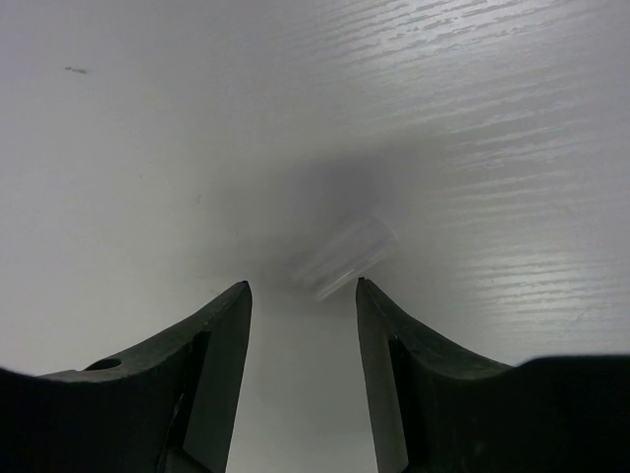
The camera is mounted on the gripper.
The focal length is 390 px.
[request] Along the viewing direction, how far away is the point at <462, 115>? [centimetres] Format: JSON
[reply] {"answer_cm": 13.5}
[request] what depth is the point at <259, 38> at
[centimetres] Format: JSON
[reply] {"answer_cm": 14.0}
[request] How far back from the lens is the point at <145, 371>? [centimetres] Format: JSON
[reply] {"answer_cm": 6.7}
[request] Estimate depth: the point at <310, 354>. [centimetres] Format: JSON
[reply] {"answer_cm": 17.6}
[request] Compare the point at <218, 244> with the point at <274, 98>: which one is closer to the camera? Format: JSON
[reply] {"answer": "point at <274, 98>"}
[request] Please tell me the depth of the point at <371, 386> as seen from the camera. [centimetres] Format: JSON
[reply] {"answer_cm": 11.3}
